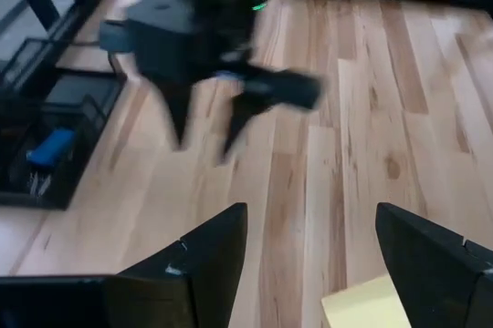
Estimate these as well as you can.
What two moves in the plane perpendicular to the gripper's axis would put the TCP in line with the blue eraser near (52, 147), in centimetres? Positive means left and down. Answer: [25.6, 2.9]
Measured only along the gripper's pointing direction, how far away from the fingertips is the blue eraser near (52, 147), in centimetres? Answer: 19.2
